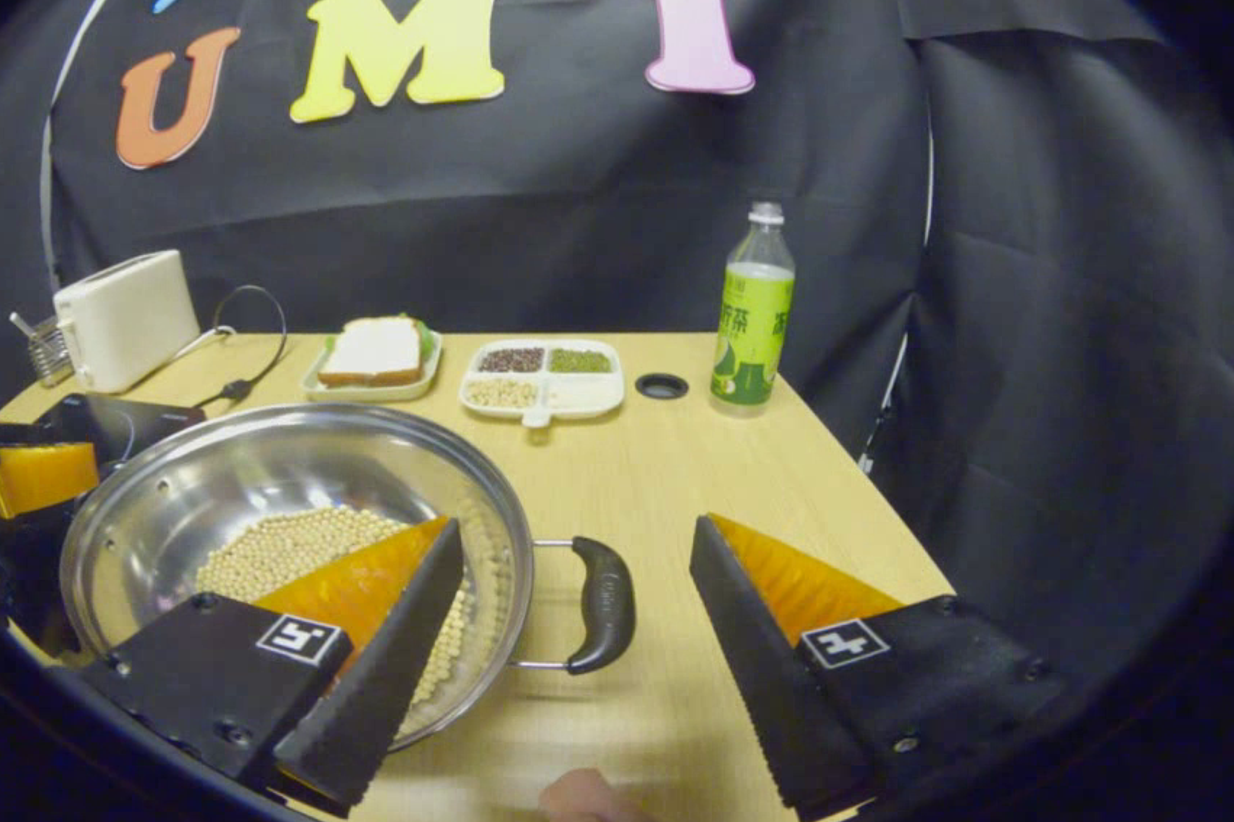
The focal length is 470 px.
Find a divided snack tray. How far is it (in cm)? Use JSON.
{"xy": [569, 396], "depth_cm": 44.1}
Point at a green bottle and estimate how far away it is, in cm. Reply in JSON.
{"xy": [756, 295], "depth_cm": 37.3}
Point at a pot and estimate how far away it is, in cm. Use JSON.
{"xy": [292, 457], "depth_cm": 27.1}
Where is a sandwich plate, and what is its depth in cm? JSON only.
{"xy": [318, 389], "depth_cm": 43.3}
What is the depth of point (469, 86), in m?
0.583
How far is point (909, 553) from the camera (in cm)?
22.8
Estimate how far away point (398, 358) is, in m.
0.464
